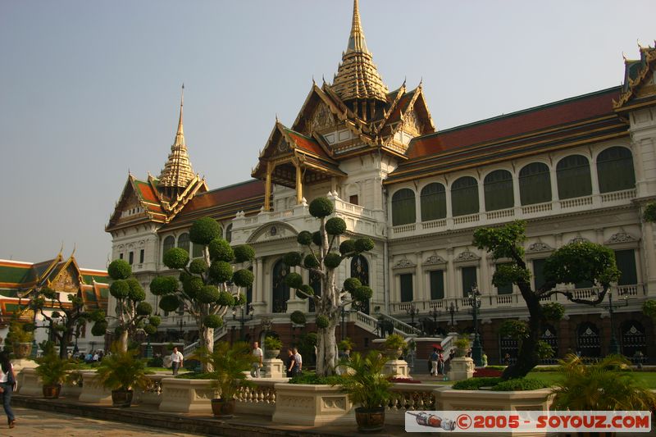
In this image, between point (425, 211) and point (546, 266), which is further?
point (425, 211)

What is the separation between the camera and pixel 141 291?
79.9 feet

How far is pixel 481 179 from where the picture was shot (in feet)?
114

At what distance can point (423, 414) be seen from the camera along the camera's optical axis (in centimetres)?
1130

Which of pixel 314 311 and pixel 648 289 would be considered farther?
pixel 314 311

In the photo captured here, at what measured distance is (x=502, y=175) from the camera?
3412 cm

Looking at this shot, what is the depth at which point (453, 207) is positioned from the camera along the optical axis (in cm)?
3544

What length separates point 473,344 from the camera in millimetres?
25516

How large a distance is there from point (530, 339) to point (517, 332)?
2067 mm

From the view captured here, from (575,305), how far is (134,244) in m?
38.4

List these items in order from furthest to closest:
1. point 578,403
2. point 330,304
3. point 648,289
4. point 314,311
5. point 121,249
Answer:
point 121,249, point 314,311, point 648,289, point 330,304, point 578,403

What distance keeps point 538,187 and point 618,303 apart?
742cm

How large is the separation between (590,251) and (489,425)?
15.9ft

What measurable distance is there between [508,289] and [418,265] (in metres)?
5.45

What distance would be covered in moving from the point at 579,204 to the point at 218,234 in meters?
19.2

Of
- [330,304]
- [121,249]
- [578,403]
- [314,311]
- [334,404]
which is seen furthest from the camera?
[121,249]

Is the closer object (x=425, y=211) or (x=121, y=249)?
(x=425, y=211)

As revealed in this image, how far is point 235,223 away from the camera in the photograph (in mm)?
39094

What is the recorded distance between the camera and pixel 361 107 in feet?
144

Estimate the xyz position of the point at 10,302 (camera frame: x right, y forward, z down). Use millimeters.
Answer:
(-30307, 61375, 7978)

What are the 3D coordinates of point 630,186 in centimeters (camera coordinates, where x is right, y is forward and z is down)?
(1406, 2986, -148)

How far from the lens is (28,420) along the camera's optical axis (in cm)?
1474

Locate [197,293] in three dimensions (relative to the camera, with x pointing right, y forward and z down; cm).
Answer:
(-371, 1823, 211)
